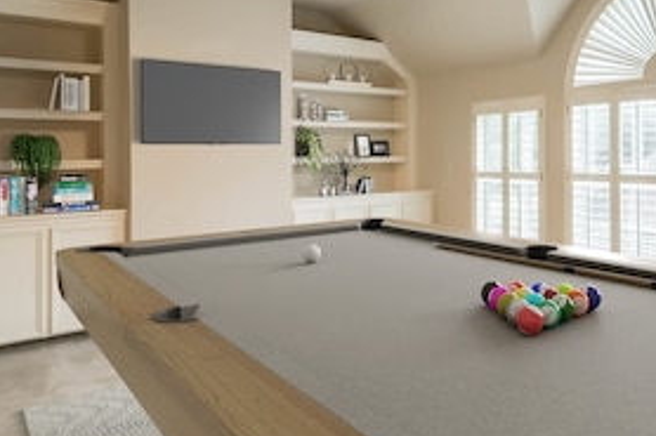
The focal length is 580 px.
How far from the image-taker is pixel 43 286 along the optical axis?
13.6 feet

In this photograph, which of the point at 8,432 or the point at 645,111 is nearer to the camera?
the point at 8,432

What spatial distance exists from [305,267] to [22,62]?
2.84 metres

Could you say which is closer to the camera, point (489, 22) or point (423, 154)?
point (489, 22)

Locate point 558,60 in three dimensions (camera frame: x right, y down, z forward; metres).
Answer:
(1.84, -1.26, 4.21)

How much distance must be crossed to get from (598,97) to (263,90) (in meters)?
2.55

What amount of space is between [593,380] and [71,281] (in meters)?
1.70

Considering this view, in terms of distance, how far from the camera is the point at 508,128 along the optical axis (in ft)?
15.6

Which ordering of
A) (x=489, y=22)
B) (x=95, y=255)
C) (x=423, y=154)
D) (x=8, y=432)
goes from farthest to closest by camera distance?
1. (x=423, y=154)
2. (x=489, y=22)
3. (x=8, y=432)
4. (x=95, y=255)

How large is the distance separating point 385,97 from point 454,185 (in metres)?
1.23

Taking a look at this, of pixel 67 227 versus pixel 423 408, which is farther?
pixel 67 227

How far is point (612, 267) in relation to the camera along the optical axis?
72.3 inches

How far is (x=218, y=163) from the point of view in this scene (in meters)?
4.47

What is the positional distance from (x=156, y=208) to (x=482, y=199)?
269 cm

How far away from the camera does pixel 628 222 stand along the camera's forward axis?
3.80 m

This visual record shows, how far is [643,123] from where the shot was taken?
3.65m

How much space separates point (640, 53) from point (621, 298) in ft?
9.12

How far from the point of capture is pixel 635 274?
176 centimetres

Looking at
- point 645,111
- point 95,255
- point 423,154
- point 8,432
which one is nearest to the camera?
point 95,255

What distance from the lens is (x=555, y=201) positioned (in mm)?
4373

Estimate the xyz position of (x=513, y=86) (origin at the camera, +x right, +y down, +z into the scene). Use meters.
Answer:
(1.61, -1.14, 4.65)

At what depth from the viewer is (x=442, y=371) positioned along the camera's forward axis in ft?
3.84

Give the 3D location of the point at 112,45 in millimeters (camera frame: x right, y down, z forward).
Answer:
(-1447, -1240, 4242)
